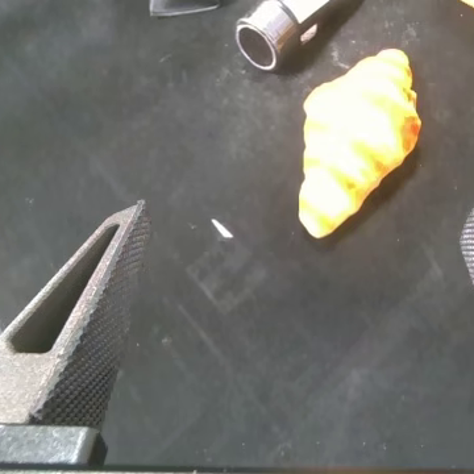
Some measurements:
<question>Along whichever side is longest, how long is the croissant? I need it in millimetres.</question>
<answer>124</answer>
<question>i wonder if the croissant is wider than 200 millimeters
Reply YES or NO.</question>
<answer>NO</answer>
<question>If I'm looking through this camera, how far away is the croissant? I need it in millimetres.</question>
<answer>288</answer>
